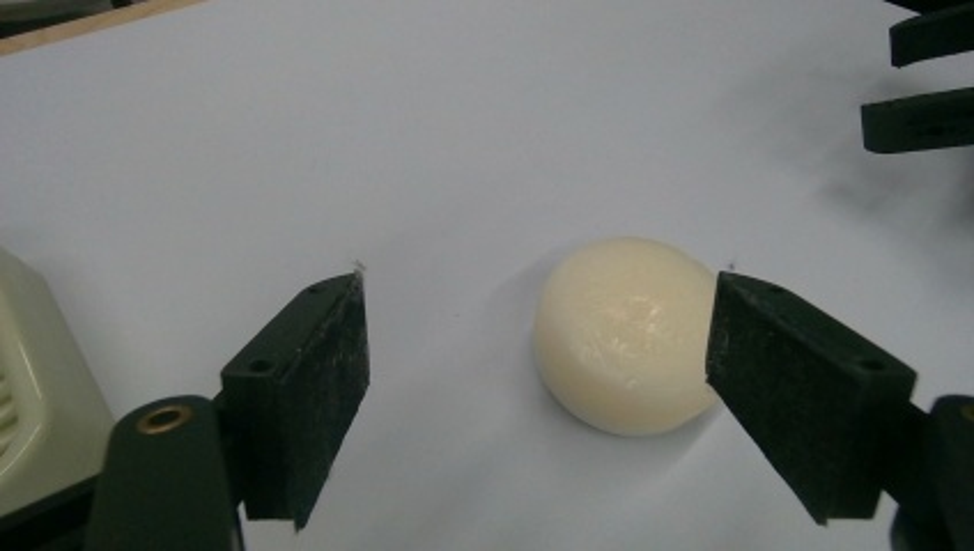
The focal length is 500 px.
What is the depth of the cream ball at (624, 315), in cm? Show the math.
Physical size ≈ 6.5 cm
Edges: (624, 239), (624, 435)
Size in pixels = 435 - 239 = 196 px
Depth = focal length · physical size / size in pixels = 500 · 6.5 / 196 = 16.6 cm
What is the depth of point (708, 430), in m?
0.17
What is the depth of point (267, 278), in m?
0.21
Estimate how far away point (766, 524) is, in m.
0.15
